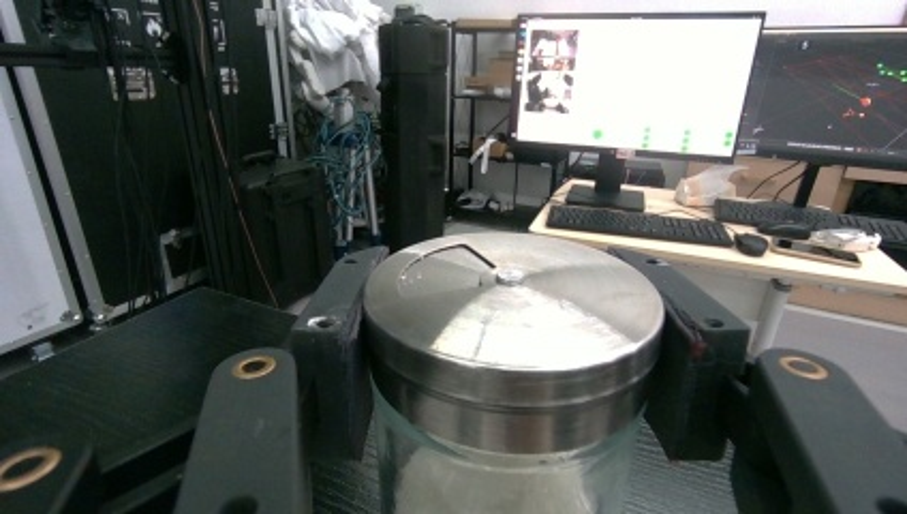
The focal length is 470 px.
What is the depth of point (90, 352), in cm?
23.9
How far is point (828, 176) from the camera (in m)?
1.921
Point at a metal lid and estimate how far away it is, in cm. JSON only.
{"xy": [514, 318], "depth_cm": 7.3}
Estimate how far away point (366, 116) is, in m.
2.267
